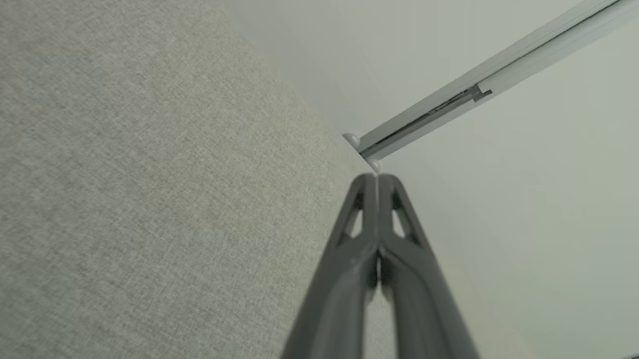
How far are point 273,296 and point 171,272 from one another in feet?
0.193

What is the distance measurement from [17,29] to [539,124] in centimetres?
74.5

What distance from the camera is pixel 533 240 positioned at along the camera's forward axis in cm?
85.9

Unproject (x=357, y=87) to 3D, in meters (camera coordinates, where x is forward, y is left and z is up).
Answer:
(0.707, -0.071, 0.167)

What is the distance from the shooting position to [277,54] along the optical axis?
2.276ft

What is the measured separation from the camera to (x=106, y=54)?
8.57 inches

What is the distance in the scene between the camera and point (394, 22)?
0.627 metres

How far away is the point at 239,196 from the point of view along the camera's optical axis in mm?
239

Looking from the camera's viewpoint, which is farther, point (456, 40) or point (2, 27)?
point (456, 40)

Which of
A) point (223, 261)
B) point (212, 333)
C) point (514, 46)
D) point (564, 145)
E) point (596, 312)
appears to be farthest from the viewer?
point (596, 312)

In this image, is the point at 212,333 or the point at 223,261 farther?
the point at 223,261

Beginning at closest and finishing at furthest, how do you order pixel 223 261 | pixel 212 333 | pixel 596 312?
1. pixel 212 333
2. pixel 223 261
3. pixel 596 312

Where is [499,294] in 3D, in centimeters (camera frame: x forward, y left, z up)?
(97.8, -46.7, -30.4)

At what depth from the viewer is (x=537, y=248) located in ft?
2.851

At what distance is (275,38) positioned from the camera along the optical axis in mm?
677

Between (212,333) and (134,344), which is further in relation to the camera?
(212,333)

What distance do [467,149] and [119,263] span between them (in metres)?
0.689

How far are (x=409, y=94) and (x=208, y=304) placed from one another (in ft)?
1.942

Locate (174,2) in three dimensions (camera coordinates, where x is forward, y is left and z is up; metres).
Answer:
(0.293, 0.103, 0.127)

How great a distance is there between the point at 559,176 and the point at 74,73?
2.703ft

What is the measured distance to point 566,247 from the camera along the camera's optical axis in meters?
0.857

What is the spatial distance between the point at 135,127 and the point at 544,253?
37.10 inches

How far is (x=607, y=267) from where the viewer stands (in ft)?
2.875
